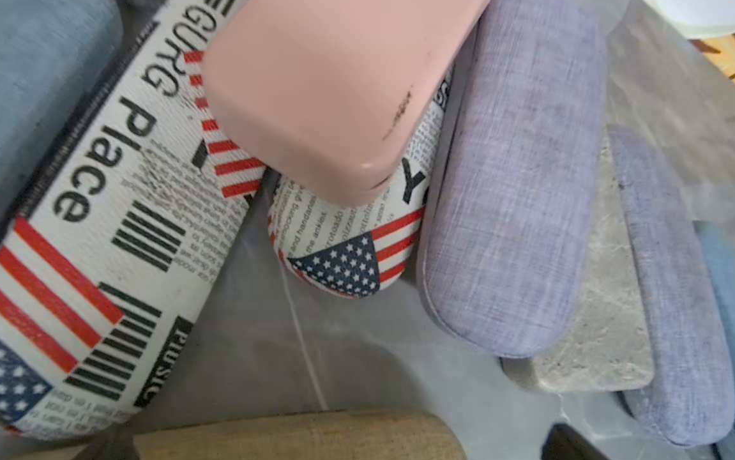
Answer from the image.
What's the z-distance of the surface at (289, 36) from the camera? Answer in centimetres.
13.2 centimetres
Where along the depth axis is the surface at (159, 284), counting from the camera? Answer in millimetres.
129 millimetres
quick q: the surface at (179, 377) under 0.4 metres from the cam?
Yes
